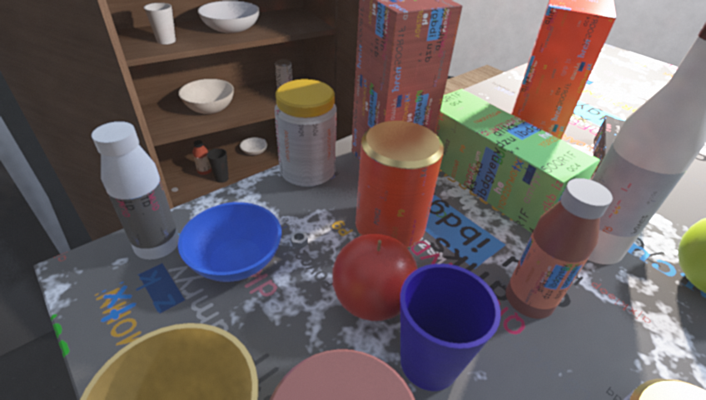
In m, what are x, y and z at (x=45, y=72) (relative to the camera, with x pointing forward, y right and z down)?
(0.850, -0.637, -0.263)

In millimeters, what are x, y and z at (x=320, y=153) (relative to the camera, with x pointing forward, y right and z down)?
(452, -35, -51)

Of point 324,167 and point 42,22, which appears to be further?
point 42,22

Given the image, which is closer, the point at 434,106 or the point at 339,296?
the point at 339,296

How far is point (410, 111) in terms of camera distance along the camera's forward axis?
448 millimetres

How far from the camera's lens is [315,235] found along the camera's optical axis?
42.6cm

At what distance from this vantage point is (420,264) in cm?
40.3

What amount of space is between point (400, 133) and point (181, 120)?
113.3 centimetres

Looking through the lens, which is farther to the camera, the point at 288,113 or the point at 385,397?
the point at 288,113

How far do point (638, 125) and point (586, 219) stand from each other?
11.1 cm

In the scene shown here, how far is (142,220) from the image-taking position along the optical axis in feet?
1.180

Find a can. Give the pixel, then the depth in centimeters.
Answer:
(397, 180), 35.2 centimeters

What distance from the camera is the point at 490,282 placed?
1.282 ft

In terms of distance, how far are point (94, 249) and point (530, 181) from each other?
1.436ft

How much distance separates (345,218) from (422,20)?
0.212 m

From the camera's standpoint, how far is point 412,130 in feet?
1.249

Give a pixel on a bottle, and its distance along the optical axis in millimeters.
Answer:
(558,249), 309 millimeters

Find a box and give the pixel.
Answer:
(562,62)

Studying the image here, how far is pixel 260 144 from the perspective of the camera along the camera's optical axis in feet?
5.425

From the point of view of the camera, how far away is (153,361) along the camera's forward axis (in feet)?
0.823
